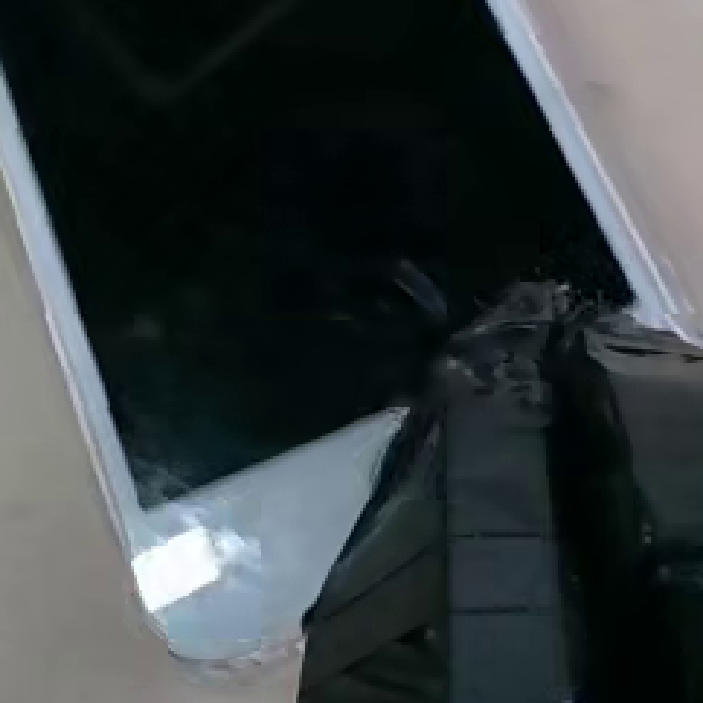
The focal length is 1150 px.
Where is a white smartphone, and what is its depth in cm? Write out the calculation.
Location: (198, 13)
Endpoints: (11, 204), (526, 14)
Apparent size = √((526 − 11)² + (204 − 14)²) = 549 px
True size ≈ 6.2 cm
Depth = focal length × true size / apparent size = 1150 × 6.2 / 549 = 13.0 cm
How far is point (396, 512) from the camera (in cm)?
6.9
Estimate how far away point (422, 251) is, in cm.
12.4
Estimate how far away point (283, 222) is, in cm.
12.5
